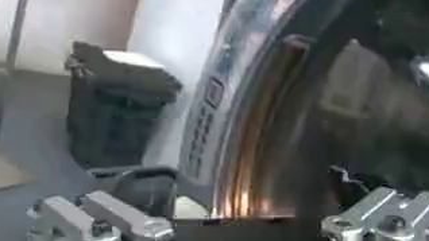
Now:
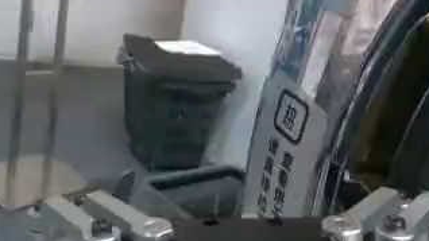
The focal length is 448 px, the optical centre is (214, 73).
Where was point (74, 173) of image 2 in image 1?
[15, 168]
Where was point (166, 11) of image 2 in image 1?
[114, 23]
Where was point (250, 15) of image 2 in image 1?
[194, 34]
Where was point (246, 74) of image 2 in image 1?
[185, 87]
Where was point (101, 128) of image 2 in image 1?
[42, 130]
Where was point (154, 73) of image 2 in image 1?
[101, 80]
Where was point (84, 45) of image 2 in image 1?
[28, 49]
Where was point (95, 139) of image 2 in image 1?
[35, 140]
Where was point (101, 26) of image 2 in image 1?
[48, 32]
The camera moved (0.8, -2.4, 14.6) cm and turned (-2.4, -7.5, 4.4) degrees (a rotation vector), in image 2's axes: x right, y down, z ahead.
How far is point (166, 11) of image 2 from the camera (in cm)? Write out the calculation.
In image 1: (114, 23)
Lens distortion: small
With the camera's turn undone = (114, 23) rotated by (2.4, 7.5, -4.4) degrees = (170, 11)
Parallax in x = 170 − 166 = 4 px, too small to triangulate
Depth ≈ 351.8 cm
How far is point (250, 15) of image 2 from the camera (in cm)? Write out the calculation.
In image 1: (194, 34)
Lens distortion: small
With the camera's turn undone = (194, 34) rotated by (2.4, 7.5, -4.4) degrees = (249, 14)
Parallax in x = 249 − 250 = -1 px, too small to triangulate
Depth ≈ 164.8 cm
